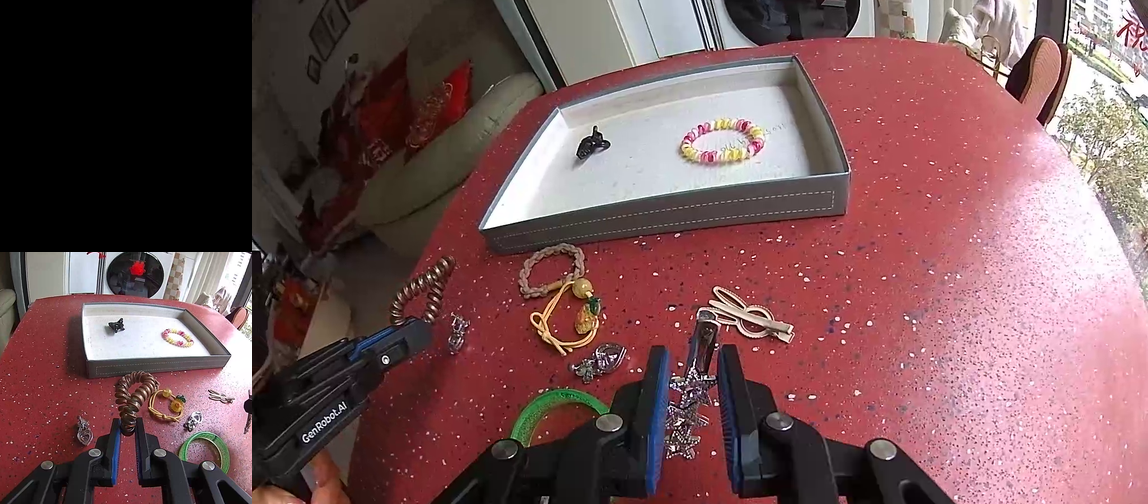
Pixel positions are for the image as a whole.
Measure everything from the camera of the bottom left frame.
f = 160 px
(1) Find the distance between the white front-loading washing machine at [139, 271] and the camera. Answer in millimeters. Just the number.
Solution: 1090
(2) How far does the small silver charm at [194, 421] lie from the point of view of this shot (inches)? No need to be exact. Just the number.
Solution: 8
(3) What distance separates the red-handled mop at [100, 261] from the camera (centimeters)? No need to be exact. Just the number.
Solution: 83
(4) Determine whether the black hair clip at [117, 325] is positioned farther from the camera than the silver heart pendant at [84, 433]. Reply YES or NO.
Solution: YES
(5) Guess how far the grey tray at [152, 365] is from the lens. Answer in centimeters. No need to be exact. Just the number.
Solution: 24
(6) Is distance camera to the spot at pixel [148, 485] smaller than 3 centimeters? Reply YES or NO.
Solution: NO
